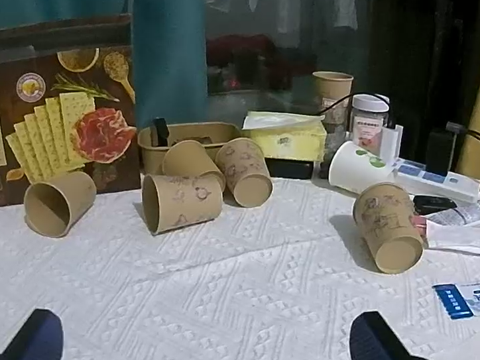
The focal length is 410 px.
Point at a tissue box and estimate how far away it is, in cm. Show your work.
Location: (284, 136)
Edges: (243, 132), (324, 139)
Size in pixels = √((324 - 243)² + (139 - 132)²) = 81 px
Actual size ≈ 12.7 cm
Depth = focal length · actual size / size in pixels = 410 · 12.7 / 81 = 64.3 cm
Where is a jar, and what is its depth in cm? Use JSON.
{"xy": [368, 109], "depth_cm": 65.2}
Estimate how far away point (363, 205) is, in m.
0.446
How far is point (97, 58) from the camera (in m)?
0.527
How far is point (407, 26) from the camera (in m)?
1.063
